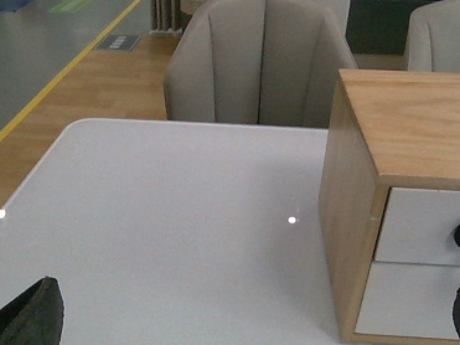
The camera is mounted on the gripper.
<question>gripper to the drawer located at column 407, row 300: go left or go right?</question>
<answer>right</answer>
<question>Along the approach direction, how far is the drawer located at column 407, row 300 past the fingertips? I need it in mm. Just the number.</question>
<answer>279</answer>
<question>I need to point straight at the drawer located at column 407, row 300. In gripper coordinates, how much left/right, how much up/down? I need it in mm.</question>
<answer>180 to the right and 255 down</answer>
